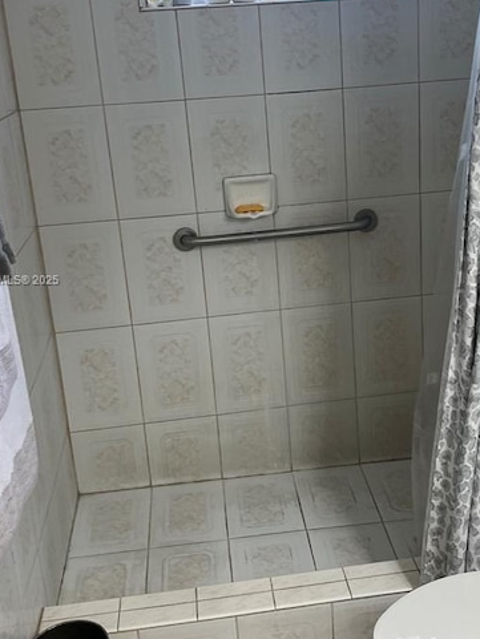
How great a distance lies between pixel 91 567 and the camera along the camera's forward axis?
2675 millimetres

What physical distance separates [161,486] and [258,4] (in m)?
1.63

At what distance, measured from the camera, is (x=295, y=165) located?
9.06ft

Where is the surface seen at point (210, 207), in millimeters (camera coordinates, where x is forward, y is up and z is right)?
(2795, 357, -92)

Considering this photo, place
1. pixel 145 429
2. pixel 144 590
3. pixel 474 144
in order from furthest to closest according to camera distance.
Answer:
pixel 145 429 → pixel 144 590 → pixel 474 144

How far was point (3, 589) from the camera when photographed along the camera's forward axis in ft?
6.42

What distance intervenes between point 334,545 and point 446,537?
59 centimetres

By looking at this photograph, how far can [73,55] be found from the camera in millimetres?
2624

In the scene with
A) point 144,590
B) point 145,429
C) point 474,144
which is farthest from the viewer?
point 145,429

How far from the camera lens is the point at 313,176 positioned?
9.11 feet

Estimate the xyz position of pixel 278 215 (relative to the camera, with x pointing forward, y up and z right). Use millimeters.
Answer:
(2815, 336, 125)

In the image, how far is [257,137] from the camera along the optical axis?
2.73 metres

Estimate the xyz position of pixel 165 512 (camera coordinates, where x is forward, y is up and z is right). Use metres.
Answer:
(2.93, -0.63, -0.24)

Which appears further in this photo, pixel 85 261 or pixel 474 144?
pixel 85 261

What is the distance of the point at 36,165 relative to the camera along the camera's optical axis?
8.92ft

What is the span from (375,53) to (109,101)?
834mm

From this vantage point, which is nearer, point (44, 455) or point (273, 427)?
point (44, 455)

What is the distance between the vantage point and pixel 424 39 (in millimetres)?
2670

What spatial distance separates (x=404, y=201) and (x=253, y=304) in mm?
605

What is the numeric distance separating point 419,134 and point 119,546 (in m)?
1.60

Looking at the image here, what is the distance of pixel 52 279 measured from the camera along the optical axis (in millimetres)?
2760

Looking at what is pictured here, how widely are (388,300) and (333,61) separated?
0.81m
